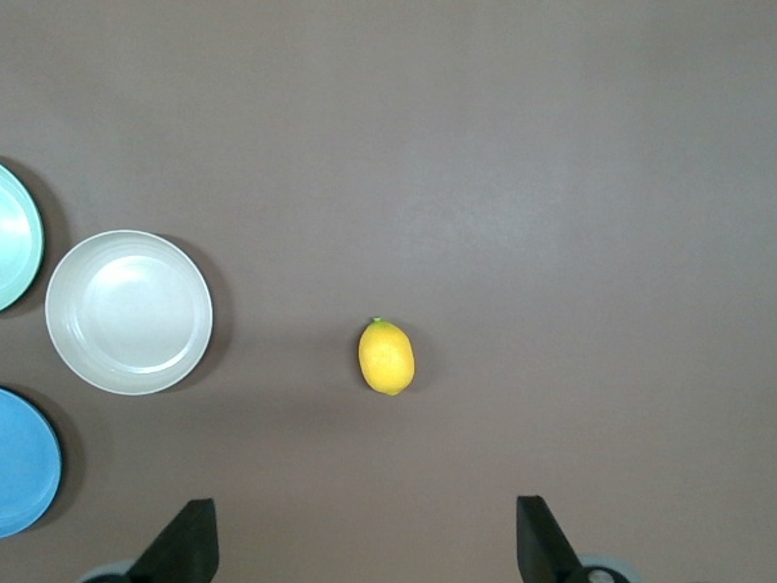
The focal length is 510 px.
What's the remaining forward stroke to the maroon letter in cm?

I don't see any maroon letter in this image.

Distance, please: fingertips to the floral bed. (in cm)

I can't tell, because I don't see any floral bed.

